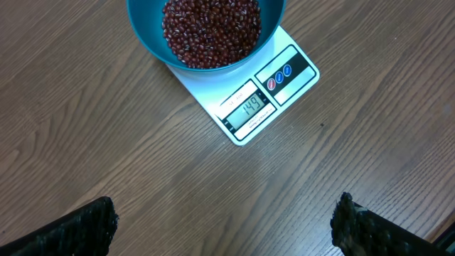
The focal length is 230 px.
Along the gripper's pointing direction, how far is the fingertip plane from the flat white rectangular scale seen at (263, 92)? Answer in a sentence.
The gripper's remaining advance to be level with the flat white rectangular scale is 0.232 meters.
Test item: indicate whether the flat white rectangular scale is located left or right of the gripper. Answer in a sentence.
Relative to my fingers, the flat white rectangular scale is on my right.
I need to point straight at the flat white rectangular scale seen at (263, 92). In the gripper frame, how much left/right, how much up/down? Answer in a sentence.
To center the flat white rectangular scale seen at (263, 92) on the tool axis, the gripper moves 0.048 meters to the right and 0.022 meters down.
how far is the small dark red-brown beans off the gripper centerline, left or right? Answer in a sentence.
Lining my fingers up with the small dark red-brown beans takes a sideways move of 0.020 meters to the left.
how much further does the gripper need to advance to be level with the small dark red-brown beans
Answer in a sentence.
For the fingertips to be even with the small dark red-brown beans, the arm must advance 0.238 meters.
